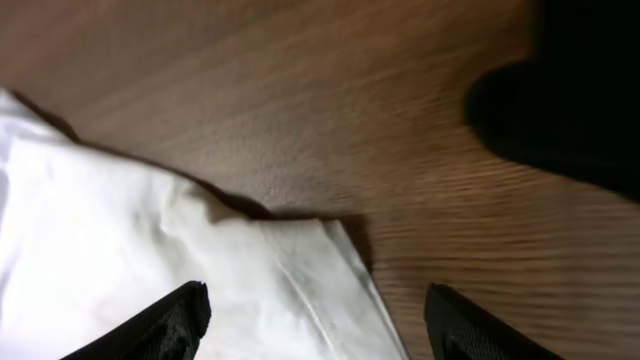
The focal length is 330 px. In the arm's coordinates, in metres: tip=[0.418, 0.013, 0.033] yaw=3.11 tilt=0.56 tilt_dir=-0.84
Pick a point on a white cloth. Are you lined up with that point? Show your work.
White cloth: pixel (114, 228)
Spot straight below the gripper: (360, 258)
Offset right in the image ≈ -0.162 m
Offset up in the image ≈ -0.001 m
Image right, in the arm's axes = (cos(yaw), sin(yaw)) = (cos(3.11), sin(3.11)) = (-1.000, 0.032)
Image up, in the arm's axes = (-sin(yaw), cos(yaw)) = (-0.032, -1.000)
Move = offset right × image right + offset up × image up = -0.162 × (-1.000, 0.032) + (-0.001) × (-0.032, -1.000) = (0.162, -0.004) m
New position = tip + move = (0.418, 0.013) + (0.162, -0.004) = (0.580, 0.009) m
Length of the move = √(0.162² + (-0.004)²) = 0.162 m
Lined up (within 0.02 m)? 0.162 ≥ 0.02, so no
